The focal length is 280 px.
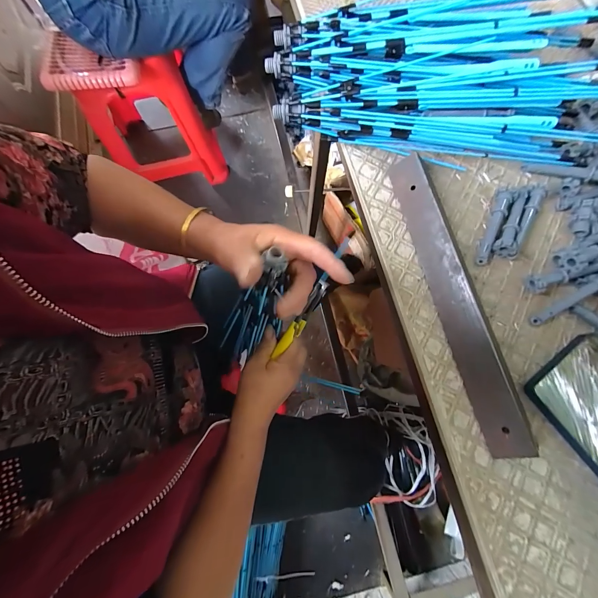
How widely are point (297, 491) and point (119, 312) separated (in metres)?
0.388

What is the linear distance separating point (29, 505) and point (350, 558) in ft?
3.684

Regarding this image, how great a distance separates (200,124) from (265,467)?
3.847 feet

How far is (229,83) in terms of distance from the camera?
136.2 cm

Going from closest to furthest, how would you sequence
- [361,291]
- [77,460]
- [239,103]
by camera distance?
[77,460] → [361,291] → [239,103]

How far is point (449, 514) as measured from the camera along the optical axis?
2.877ft

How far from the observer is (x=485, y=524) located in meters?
0.250

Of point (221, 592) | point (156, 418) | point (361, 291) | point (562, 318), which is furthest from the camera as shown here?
point (361, 291)

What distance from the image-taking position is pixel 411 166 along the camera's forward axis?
313 mm

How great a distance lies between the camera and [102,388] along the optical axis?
0.667 ft

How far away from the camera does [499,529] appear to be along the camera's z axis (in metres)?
0.249

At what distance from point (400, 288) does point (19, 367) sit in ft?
1.008

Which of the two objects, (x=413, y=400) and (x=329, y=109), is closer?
(x=329, y=109)

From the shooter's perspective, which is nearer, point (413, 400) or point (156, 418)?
point (156, 418)

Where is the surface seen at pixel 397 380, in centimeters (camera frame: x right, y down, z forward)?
(32.8, 27.0, 93.3)

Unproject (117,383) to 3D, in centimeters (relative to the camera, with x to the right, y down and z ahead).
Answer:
(-13.7, 6.4, 21.2)

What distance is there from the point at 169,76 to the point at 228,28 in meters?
0.223

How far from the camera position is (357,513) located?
3.142ft

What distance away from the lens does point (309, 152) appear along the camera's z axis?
112.7 centimetres

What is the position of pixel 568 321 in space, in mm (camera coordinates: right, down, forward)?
(285, 24, 298)

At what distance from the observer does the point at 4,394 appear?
0.519 feet

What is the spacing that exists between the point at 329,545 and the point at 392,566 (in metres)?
0.198
